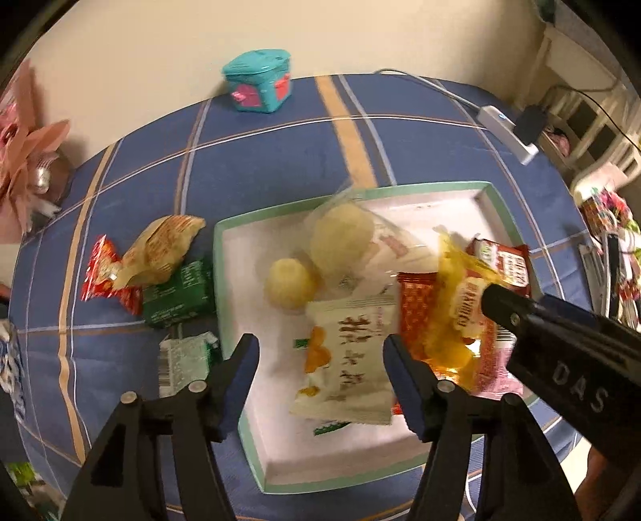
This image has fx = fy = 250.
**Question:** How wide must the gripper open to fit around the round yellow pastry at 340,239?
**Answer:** About 5.4 centimeters.

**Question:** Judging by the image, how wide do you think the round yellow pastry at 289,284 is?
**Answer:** About 3.8 centimeters.

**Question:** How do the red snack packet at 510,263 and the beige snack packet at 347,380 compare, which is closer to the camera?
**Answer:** The beige snack packet.

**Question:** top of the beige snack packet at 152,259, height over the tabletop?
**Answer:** About 6.2 centimeters.

